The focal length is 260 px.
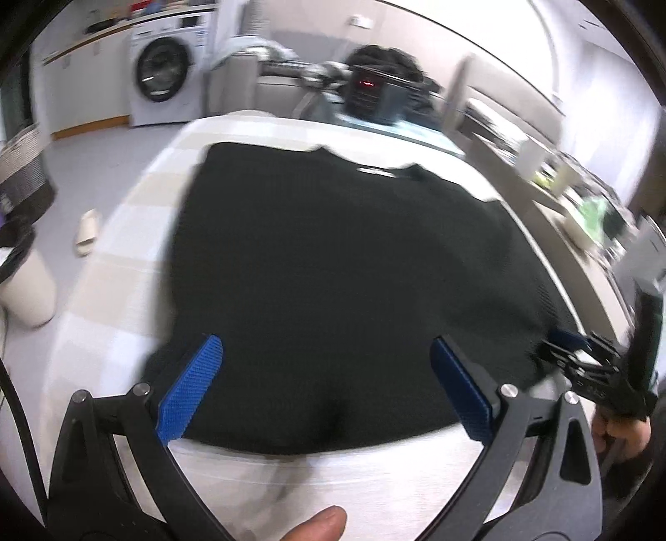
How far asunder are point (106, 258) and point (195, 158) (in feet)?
0.727

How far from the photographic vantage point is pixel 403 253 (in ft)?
0.833

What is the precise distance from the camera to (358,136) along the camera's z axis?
1.765 feet

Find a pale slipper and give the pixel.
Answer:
(86,231)

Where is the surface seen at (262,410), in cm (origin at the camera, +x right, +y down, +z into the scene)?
(-4.1, 9.0, 13.9)

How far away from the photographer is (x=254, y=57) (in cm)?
128.7

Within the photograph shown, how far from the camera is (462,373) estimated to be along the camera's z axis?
7.9cm

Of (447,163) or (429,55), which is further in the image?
(429,55)

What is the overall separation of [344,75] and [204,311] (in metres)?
1.795

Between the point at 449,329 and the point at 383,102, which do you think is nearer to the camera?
the point at 449,329

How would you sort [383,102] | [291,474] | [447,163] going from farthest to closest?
[383,102] → [447,163] → [291,474]

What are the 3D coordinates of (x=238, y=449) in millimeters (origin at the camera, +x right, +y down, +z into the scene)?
(-54, 111, 121)

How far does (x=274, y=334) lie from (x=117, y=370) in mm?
130

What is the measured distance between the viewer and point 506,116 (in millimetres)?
2190

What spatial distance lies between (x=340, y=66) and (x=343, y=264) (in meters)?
1.849

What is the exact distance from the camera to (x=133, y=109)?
57.41 inches

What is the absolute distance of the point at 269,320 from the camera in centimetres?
18.2

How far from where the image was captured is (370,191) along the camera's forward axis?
1.049ft
